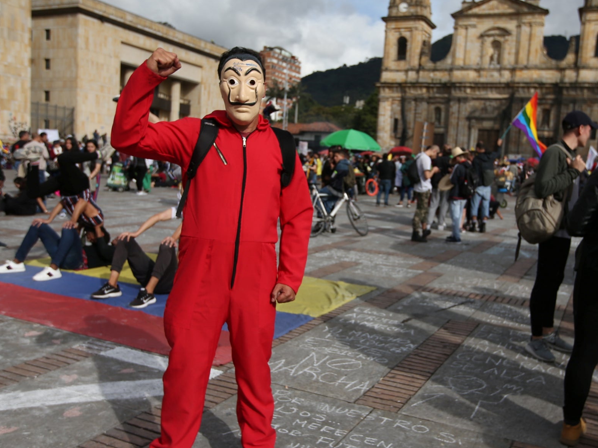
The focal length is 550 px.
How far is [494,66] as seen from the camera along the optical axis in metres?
51.8

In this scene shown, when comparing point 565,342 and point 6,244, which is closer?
point 565,342

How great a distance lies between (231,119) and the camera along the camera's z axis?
2411mm

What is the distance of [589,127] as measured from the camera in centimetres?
379

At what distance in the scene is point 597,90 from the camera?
47.2 m

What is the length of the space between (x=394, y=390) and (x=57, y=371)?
7.03ft

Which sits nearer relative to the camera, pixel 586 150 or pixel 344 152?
pixel 344 152

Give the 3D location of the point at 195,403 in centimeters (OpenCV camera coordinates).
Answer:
(-42, 75, 235)

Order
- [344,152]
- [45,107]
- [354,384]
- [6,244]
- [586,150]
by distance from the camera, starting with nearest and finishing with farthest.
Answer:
[354,384]
[6,244]
[344,152]
[586,150]
[45,107]

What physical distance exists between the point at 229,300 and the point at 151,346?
2.11 metres

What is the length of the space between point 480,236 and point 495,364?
24.6 feet

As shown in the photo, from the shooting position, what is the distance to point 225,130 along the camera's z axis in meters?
2.40

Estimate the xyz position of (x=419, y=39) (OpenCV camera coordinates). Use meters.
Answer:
(12.06, -18.37, 54.51)

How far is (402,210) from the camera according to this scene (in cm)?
1589

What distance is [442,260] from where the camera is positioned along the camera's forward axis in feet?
26.7

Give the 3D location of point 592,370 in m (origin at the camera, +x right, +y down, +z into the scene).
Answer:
(1.48, 0.74, 2.65)

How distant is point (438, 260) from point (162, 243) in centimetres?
428

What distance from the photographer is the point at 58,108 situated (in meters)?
35.2

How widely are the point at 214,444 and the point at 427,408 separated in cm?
125

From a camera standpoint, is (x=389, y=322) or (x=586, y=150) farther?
(x=586, y=150)

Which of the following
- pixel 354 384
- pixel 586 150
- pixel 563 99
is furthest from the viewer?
pixel 563 99

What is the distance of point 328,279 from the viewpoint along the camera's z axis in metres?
6.58

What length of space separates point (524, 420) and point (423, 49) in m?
56.1
